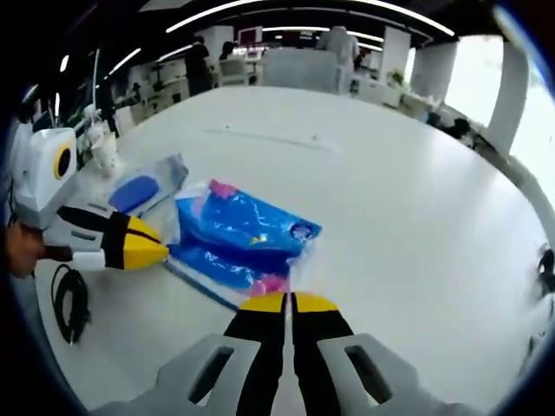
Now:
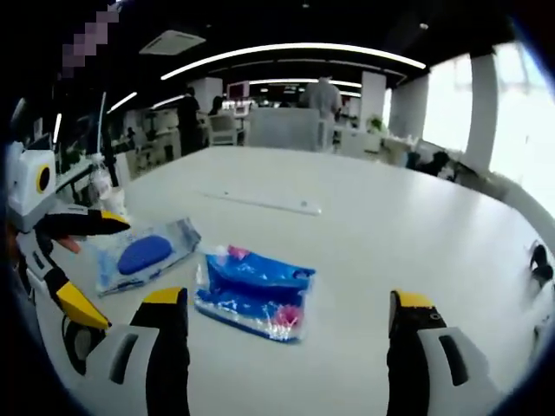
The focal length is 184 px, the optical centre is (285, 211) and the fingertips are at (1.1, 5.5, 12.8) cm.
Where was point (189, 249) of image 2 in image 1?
[175, 187]
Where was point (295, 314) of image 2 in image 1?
[279, 286]
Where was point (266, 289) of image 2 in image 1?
[247, 252]
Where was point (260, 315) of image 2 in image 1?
[235, 284]
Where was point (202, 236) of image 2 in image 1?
[189, 171]
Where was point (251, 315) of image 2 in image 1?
[225, 281]
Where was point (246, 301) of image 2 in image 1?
[221, 263]
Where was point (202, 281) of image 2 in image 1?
[174, 231]
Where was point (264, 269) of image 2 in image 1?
[251, 221]
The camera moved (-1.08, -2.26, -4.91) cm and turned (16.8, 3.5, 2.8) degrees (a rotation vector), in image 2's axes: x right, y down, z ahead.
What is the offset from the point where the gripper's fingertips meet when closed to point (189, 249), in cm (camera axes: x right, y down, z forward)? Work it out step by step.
In image 1: (175, 187)
Lens distortion: large, but it has little effect on this depth
Without the rotation = (175, 187) rotated by (-16.8, -3.5, -2.8) degrees = (158, 247)
Shift in x = 158 - 189 = -31 px
Pixels from centre = 158 - 285 = -127 px
Depth = (focal length * move right - pixels from centre * move ahead) / shift = (184 * (-1.08) - (-127) * (-4.91)) / (-31) = (-198.72 - 623.57) / (-31) = -822.29 / (-31) = 26.5 cm
Right of the camera ≈ -15.6 cm
Down from the camera ≈ 6.2 cm
From the fingertips = (right, down, depth) - fingertips = (-15.6, 6.2, 26.5) - (1.1, 5.5, 12.8) = (-16.7, 0.7, 13.7) cm
If I closed now, would that point be between the fingertips? no
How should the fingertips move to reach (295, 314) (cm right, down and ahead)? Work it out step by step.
In image 1: (279, 286)
Lens distortion: too large to triangulate
Depth ≈ 17.6 cm
Right of the camera ≈ 1.0 cm
Down from the camera ≈ 11.1 cm
From the fingertips = (right, down, depth) - fingertips = (1.0, 11.1, 17.6) - (1.1, 5.5, 12.8) = (-0.1, 5.6, 4.8) cm
If I closed now, would that point be between the fingertips? no
